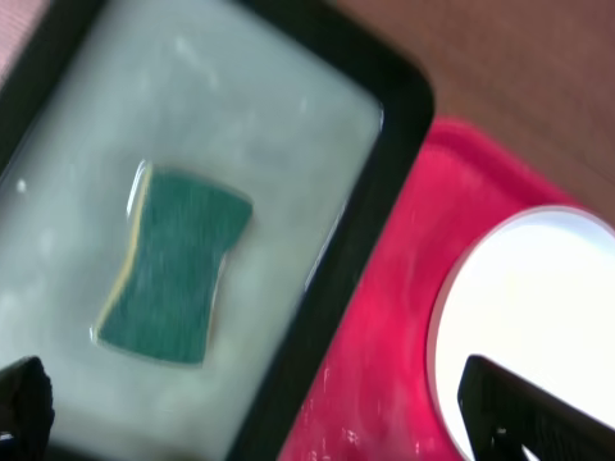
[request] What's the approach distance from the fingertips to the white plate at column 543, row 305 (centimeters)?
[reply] Looks like 17.2 cm.
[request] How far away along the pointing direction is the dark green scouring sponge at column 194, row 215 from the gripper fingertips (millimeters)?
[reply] 115 mm forward.
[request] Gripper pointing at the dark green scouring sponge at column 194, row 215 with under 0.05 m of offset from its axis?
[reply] Yes.
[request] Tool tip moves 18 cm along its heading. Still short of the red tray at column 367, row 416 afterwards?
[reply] No.
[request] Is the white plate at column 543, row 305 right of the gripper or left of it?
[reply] From what I can see, right.
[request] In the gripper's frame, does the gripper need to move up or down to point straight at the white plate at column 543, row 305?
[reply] Move the gripper down.
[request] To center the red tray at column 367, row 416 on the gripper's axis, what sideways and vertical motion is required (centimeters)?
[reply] It's 7.1 cm to the right and 14.8 cm down in the gripper's frame.
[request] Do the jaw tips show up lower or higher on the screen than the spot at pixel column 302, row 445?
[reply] In the frame, the jaw tips appear higher than the spot at pixel column 302, row 445.
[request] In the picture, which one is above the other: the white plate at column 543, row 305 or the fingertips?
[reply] In the picture, the white plate at column 543, row 305 is above the fingertips.
